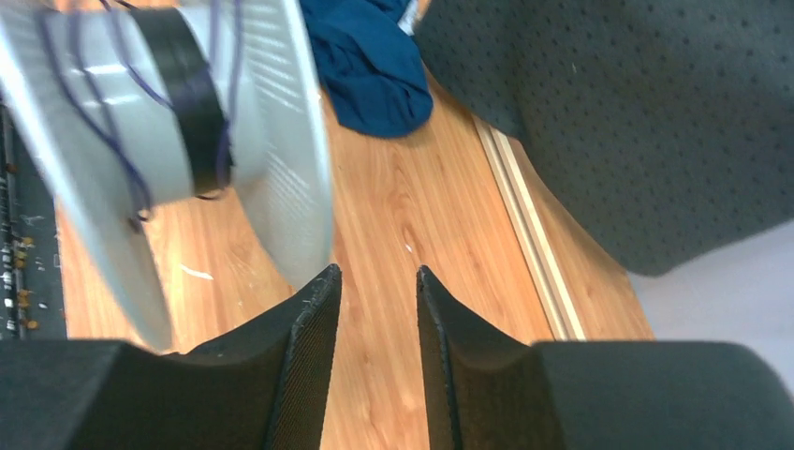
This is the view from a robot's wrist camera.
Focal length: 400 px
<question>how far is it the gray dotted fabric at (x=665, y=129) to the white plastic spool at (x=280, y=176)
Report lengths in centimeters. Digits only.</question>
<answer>42.8</answer>
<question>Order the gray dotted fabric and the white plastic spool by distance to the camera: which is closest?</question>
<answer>white plastic spool</answer>
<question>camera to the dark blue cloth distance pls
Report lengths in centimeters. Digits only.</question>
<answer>53.7</answer>
